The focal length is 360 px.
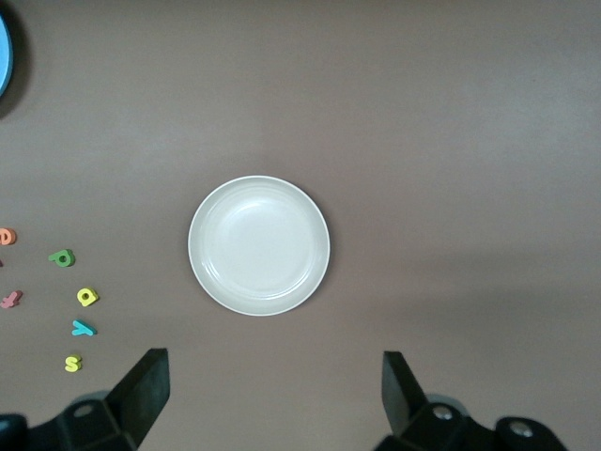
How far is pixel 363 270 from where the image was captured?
1.729ft

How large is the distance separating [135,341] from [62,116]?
1.149 ft

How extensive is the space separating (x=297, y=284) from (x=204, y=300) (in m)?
0.144

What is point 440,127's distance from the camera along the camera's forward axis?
0.500 meters

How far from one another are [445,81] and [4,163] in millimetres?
647

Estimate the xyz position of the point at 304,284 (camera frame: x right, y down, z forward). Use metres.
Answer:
(0.003, 0.082, 0.521)

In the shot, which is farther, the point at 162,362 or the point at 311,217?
the point at 311,217

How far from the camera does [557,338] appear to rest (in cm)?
52.5

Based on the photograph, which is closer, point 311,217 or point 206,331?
point 311,217

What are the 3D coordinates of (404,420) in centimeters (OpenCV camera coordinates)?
(3.3, 6.3, 11.7)

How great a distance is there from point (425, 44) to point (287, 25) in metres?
0.189

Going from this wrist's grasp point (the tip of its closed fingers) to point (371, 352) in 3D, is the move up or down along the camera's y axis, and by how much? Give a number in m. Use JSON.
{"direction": "down", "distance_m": 0.128}

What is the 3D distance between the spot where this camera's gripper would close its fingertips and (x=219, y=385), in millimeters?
453

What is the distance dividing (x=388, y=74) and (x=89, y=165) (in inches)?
17.58

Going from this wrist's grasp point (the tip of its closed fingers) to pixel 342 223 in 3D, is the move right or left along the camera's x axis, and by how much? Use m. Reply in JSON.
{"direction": "right", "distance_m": 0.067}

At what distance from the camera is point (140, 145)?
0.521m

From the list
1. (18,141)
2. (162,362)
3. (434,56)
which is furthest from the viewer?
(18,141)

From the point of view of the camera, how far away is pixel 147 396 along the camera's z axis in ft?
0.422

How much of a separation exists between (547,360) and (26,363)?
79.9 cm

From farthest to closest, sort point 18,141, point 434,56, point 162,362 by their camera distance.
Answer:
point 18,141 > point 434,56 > point 162,362

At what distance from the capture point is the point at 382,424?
1.811ft

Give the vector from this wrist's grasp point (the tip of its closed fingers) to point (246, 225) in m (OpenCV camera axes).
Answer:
(-0.070, -0.062, 0.359)

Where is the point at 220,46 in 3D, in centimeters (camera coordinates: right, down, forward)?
(-11.5, -25.0, 50.0)

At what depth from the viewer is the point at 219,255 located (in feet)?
1.733

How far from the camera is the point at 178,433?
1.877ft

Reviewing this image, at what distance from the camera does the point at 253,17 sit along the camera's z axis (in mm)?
494

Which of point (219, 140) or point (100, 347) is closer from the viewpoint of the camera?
point (219, 140)
